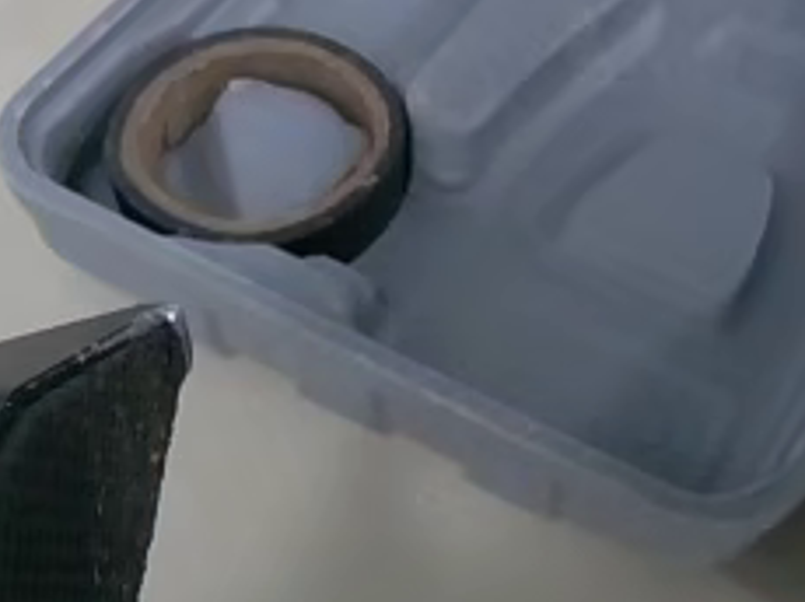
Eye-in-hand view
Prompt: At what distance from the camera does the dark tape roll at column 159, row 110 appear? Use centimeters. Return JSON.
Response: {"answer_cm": 20.2}

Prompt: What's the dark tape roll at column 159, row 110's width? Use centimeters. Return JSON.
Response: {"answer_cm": 4.3}

